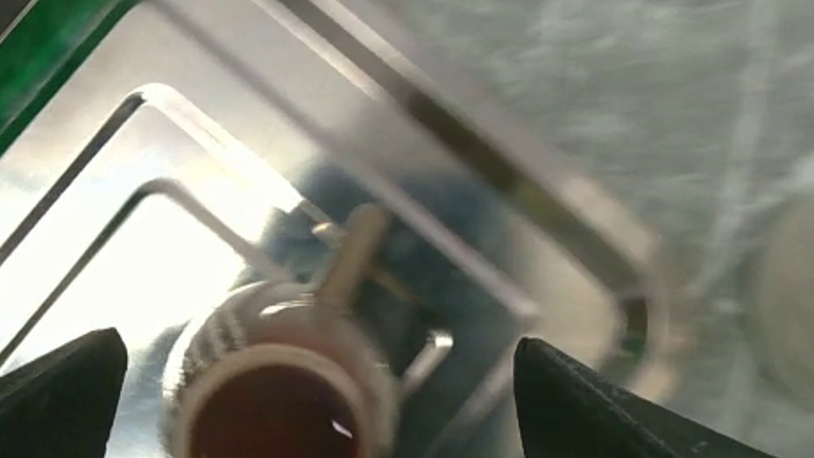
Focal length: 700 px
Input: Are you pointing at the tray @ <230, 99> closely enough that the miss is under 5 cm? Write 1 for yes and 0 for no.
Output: 1
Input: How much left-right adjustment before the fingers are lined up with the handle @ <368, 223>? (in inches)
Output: Right: 0.5 in
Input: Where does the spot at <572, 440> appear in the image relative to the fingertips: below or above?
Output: Below
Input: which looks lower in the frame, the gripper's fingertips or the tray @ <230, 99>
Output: The gripper's fingertips
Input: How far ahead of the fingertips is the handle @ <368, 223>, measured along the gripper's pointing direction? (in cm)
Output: 6.8 cm
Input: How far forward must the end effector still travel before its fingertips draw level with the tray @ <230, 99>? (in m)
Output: 0.105 m
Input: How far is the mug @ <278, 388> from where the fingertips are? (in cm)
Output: 1.3 cm
